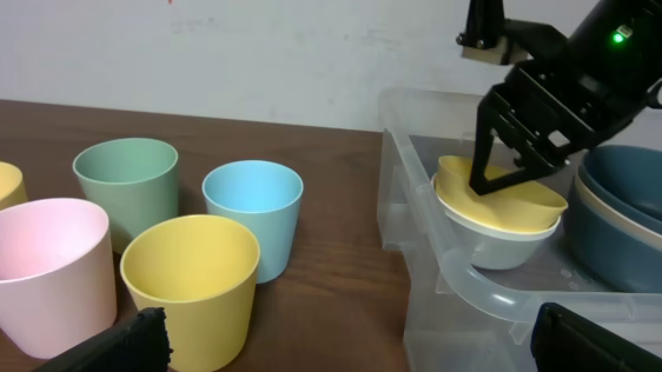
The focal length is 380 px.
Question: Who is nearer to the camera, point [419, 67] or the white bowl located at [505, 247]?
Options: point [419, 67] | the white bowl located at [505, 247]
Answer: the white bowl located at [505, 247]

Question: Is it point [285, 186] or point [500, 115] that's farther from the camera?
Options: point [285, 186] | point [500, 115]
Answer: point [285, 186]

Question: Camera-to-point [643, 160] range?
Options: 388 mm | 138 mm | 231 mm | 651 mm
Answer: 388 mm

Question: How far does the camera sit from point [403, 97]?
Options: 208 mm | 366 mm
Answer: 366 mm

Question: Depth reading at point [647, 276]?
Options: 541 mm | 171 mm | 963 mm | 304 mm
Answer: 304 mm

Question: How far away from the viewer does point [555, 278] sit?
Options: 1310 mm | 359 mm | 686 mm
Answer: 359 mm

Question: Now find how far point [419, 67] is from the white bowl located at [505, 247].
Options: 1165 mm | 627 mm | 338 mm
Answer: 338 mm

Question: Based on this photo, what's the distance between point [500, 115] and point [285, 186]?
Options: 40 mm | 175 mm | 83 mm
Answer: 175 mm

